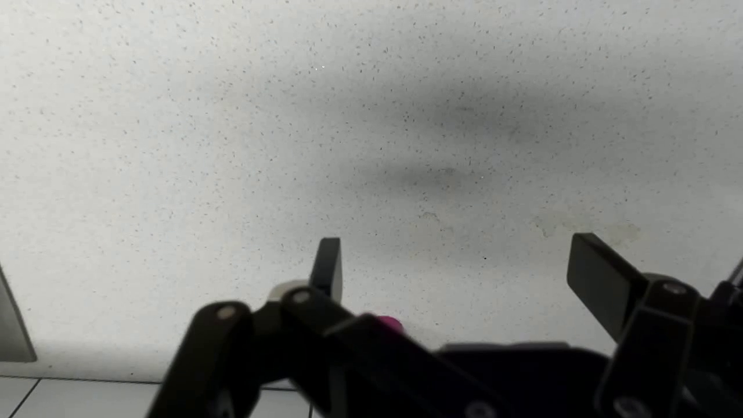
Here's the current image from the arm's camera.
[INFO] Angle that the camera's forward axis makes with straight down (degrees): 31°
